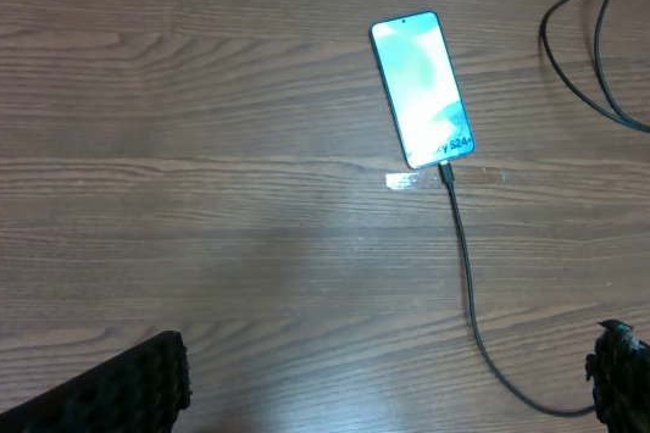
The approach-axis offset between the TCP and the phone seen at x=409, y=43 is 37.9 cm.
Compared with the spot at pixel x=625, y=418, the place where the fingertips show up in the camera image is higher.
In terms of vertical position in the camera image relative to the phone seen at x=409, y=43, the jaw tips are further down.
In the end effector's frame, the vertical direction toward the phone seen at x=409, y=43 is up.
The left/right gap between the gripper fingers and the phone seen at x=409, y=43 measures 3.1 cm right.
